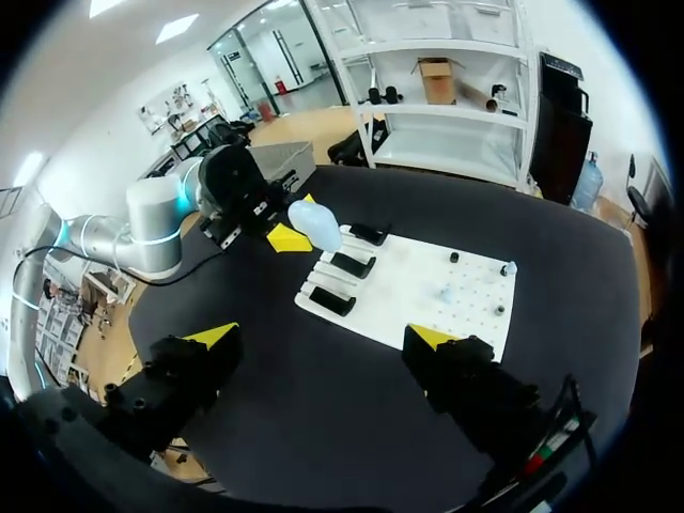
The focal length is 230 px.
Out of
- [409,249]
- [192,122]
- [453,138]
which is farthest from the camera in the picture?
[192,122]

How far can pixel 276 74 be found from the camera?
306.4 centimetres

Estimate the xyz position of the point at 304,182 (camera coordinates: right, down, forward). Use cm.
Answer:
(-6.1, -16.4, 53.5)

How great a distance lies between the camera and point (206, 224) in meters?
0.275

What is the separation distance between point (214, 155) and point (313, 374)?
0.949 ft

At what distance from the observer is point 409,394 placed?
0.207 metres

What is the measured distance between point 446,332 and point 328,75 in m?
4.226

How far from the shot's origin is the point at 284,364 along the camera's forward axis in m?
0.276

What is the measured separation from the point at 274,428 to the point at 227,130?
281.6cm

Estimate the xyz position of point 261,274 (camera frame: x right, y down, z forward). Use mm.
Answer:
(-121, 44, 392)

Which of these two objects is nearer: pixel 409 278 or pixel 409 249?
pixel 409 278

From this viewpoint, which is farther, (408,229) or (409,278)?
(408,229)

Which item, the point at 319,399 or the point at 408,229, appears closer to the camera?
the point at 319,399

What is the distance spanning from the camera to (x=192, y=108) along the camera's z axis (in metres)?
3.059

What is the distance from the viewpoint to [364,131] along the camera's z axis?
4.765 ft

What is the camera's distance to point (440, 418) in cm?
17.6

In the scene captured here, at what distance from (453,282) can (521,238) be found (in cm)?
15.3

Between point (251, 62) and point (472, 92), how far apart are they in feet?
12.975

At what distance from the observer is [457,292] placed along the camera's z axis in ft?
0.841

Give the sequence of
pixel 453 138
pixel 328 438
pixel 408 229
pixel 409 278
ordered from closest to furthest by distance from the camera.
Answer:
pixel 328 438 → pixel 409 278 → pixel 408 229 → pixel 453 138

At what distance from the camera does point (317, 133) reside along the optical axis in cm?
262.5

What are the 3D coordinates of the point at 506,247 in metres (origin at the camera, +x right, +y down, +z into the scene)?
(0.270, -0.003, 0.267)

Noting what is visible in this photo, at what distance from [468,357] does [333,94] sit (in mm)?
4178
